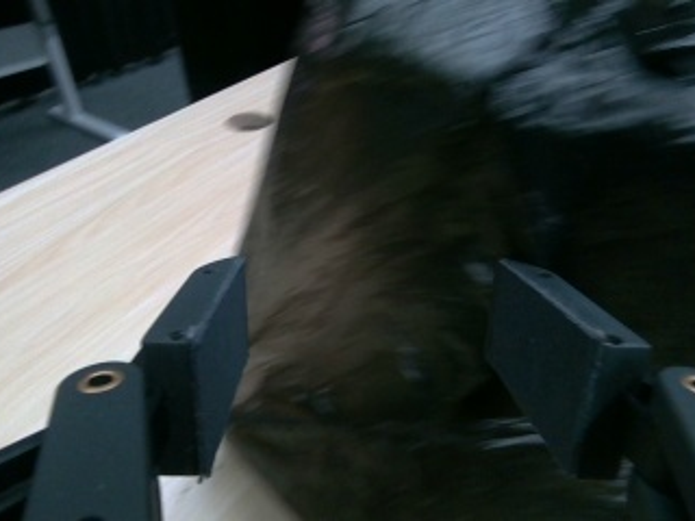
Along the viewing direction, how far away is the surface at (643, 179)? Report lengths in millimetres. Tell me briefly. From the viewpoint of this photo, the surface at (643, 179) is 104 mm away.
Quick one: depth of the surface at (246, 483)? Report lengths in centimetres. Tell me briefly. The z-distance from the camera to the surface at (246, 483) is 22.3 cm.
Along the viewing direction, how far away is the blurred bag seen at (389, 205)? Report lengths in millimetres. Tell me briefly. The estimated depth of the blurred bag seen at (389, 205) from the camera is 109 mm.
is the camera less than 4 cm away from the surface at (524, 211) No.
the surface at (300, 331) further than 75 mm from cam Yes.
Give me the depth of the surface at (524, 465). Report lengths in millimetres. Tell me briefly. The distance from the camera to the surface at (524, 465) is 131 mm.
